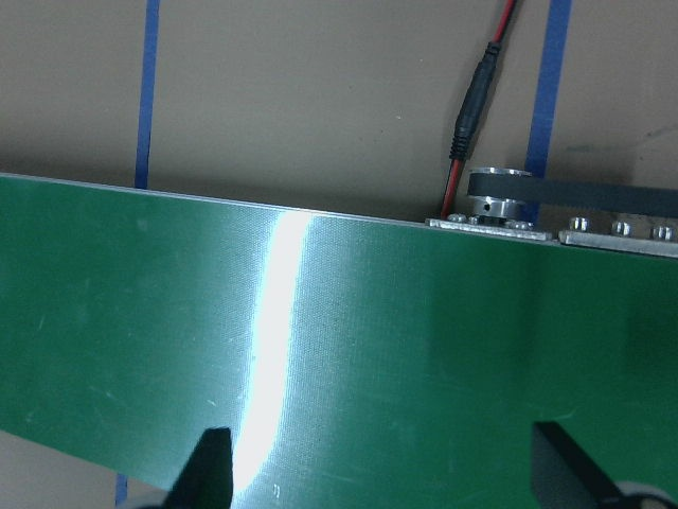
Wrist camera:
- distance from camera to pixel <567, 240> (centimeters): 18.2
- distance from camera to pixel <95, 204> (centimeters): 25.5
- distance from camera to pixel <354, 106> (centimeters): 27.5
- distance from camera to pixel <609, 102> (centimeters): 23.4
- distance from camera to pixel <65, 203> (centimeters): 26.2
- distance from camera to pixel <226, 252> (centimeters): 23.3
